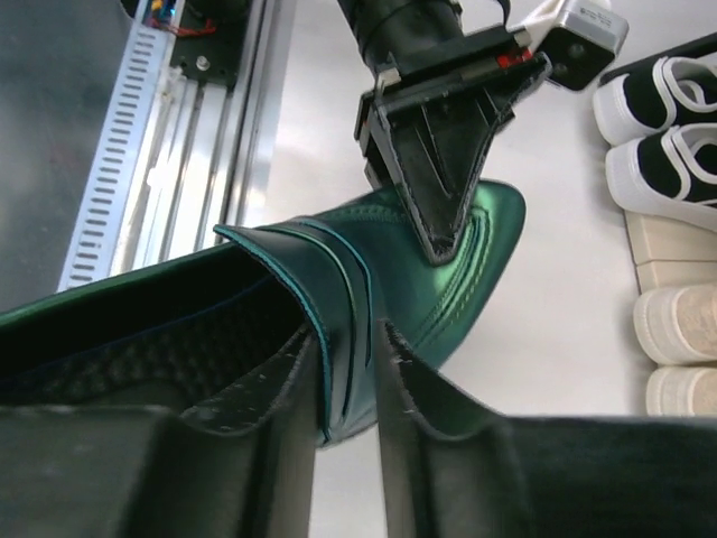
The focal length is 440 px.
- Comparing closeness to the camera, which of these claims is accurate: the green shoe is nearer or the sneaker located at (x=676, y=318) is nearer?
- the green shoe is nearer
- Suppose a person claims the green shoe is closer to the lens than the sneaker. Is that person right or wrong?
- right
- Which side of the frame, right or left, holds the sneaker?
- right
- A tray lid slides in from the camera's right side. Which is hidden last: the green shoe or the sneaker?
- the green shoe
